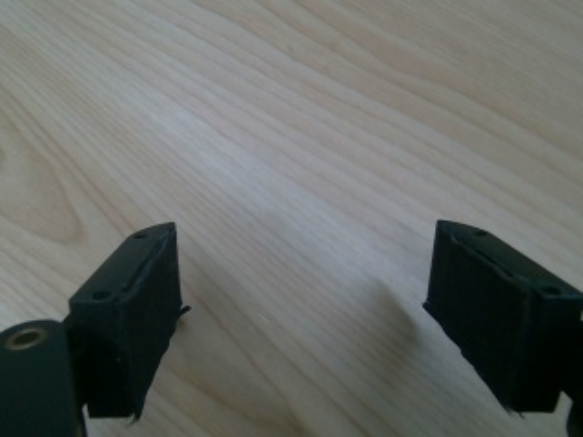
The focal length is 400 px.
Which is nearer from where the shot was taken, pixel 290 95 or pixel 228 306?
pixel 228 306

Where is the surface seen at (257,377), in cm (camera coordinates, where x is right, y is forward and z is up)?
(-1.0, 11.2, -4.5)

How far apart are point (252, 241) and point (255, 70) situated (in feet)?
0.221

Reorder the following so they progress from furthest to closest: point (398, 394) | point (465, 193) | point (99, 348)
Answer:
point (465, 193), point (398, 394), point (99, 348)

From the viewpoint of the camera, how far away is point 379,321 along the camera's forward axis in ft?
0.402

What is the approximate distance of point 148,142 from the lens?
0.431 feet

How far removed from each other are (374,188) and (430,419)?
72mm

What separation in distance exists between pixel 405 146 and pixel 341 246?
1.77 inches

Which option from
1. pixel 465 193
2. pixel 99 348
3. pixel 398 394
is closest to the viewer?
pixel 99 348

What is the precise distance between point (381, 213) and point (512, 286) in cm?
6.4

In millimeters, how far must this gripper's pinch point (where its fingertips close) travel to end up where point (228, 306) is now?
30

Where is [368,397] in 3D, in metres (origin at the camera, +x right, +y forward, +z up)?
(0.022, 0.113, -0.051)

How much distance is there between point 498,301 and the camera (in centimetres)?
7.4

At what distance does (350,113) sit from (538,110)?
74 millimetres

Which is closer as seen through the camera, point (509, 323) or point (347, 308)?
point (509, 323)

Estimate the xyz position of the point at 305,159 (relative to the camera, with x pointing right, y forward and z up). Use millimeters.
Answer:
(5, 136, 20)

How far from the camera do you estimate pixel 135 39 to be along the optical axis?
148 mm

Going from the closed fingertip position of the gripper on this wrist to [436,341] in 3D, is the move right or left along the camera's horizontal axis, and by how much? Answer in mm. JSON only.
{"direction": "right", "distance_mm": 41}

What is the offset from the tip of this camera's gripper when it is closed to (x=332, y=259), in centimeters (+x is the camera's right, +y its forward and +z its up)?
(0.9, 1.3, -0.6)

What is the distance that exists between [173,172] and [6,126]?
59mm

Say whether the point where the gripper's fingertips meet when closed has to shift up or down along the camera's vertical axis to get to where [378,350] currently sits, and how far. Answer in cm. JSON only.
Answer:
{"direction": "down", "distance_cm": 3.3}

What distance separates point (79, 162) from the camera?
0.126m

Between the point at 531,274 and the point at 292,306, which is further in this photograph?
the point at 292,306

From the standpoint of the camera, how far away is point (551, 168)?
14.6 centimetres

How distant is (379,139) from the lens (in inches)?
5.61

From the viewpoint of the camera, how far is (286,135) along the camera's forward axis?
139 mm

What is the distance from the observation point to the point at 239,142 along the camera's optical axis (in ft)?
0.445
